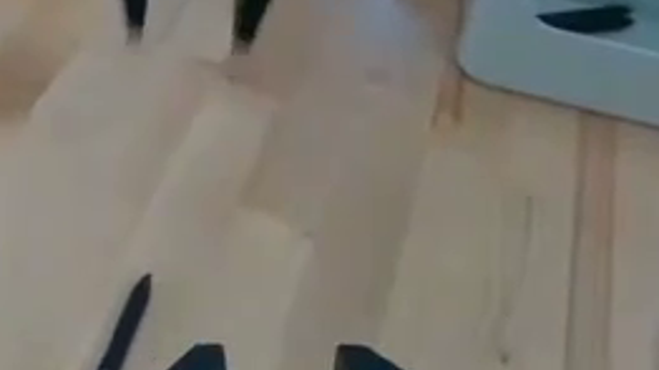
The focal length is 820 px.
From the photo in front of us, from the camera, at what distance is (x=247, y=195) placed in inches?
18.66

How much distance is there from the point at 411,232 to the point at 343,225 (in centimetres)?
4.0

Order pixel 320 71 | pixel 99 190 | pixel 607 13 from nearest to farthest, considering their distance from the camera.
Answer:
pixel 99 190 → pixel 320 71 → pixel 607 13

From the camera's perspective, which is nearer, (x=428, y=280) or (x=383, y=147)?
(x=428, y=280)

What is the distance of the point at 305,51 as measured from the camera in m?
0.576

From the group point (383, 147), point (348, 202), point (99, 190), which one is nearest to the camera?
point (99, 190)

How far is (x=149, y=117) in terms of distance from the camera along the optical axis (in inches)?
19.73

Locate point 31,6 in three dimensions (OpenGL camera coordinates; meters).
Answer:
(-0.207, 0.125, -0.553)

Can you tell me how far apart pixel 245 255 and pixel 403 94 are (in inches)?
7.16

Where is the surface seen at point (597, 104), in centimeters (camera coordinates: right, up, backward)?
(17.5, 5.2, -58.2)

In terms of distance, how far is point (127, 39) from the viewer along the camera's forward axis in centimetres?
54.9

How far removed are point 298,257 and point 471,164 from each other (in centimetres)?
14.1

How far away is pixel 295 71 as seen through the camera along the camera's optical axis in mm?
559

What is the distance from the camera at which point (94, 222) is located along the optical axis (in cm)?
43.6

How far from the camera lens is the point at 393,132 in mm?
536

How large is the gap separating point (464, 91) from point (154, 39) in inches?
8.38

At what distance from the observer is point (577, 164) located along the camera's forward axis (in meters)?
0.550

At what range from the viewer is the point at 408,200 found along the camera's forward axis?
497 mm

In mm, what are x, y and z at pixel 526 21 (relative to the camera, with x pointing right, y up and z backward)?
(120, 101, -546)

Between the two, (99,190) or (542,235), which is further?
(542,235)

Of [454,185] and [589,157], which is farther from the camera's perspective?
[589,157]

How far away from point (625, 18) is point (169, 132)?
14.37 inches

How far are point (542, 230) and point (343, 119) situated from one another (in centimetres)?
13.8
